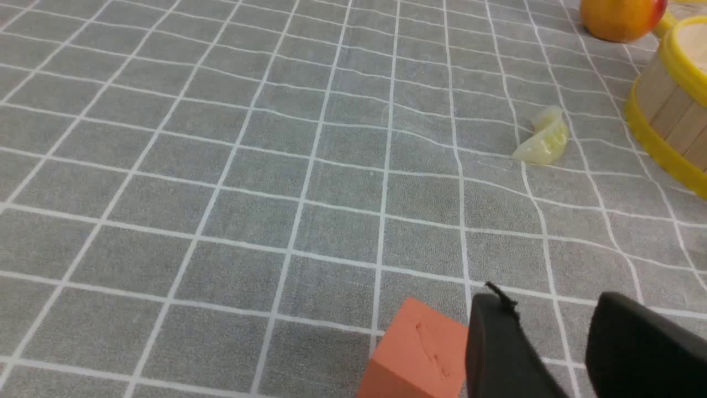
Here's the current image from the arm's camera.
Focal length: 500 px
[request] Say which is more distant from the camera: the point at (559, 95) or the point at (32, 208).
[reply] In terms of distance to the camera, between the point at (559, 95) and the point at (32, 208) the larger belongs to the point at (559, 95).
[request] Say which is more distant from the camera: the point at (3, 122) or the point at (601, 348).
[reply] In terms of distance to the camera, between the point at (3, 122) and the point at (601, 348) the larger belongs to the point at (3, 122).
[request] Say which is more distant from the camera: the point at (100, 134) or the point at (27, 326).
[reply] In terms of distance to the camera, between the point at (100, 134) and the point at (27, 326) the larger belongs to the point at (100, 134).
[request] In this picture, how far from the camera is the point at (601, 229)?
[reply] The z-distance from the camera to the point at (601, 229) is 12.5 inches.
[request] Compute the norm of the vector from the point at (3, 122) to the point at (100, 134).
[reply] The estimated distance from the point at (100, 134) to the point at (3, 122) is 2.0 inches.
